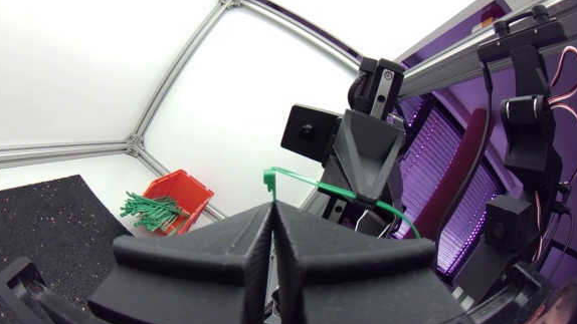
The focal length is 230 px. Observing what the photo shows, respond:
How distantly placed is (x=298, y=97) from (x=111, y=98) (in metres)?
0.650

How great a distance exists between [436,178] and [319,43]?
2666 mm

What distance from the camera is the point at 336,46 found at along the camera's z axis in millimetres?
740

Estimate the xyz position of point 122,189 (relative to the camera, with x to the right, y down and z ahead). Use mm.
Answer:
(-504, 93, 560)

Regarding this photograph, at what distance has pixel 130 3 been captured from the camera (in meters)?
0.380

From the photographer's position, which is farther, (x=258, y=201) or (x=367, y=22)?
(x=258, y=201)

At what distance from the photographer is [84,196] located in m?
0.396

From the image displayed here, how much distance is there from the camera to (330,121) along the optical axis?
20.3 centimetres

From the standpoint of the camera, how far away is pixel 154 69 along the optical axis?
67.2cm

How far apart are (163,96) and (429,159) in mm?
2915

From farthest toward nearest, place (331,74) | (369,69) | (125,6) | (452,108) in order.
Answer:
(452,108), (331,74), (125,6), (369,69)

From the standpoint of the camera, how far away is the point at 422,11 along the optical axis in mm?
346

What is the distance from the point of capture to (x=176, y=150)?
0.811 metres

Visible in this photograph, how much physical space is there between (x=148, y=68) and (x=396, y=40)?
0.800 meters

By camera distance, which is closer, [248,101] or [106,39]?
[106,39]

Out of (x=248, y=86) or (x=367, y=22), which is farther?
(x=248, y=86)

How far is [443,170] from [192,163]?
2.986m

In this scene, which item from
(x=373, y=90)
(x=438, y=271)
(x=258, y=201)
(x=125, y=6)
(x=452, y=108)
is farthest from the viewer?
(x=438, y=271)

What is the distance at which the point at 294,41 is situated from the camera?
758mm

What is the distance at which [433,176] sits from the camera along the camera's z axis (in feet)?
8.363

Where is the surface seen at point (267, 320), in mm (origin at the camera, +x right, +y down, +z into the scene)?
(-38, 352, 414)

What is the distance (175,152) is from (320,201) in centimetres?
57.8

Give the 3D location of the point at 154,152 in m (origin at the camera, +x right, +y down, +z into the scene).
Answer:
(-0.543, -0.029, 0.812)
